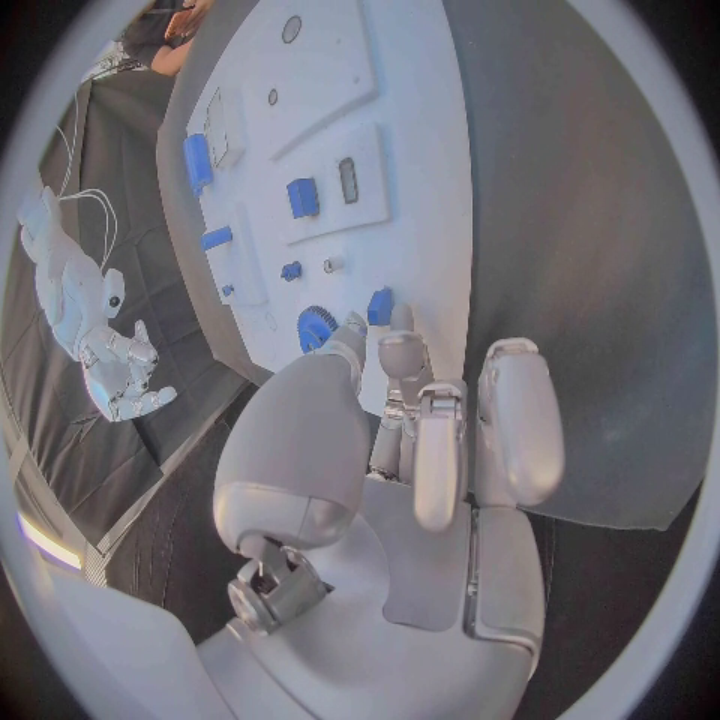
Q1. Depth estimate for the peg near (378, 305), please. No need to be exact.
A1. 5 in

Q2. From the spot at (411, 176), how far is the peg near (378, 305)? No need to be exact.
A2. 3 in

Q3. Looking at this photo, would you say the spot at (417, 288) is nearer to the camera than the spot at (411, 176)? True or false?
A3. false

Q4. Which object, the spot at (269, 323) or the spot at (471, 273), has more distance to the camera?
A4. the spot at (269, 323)

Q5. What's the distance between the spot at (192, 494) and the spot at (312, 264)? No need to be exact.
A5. 43 in

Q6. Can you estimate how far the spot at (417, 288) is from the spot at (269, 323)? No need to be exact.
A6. 9 in

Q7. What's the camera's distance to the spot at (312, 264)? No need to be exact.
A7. 7 in

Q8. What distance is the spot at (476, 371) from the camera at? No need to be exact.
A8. 6 in

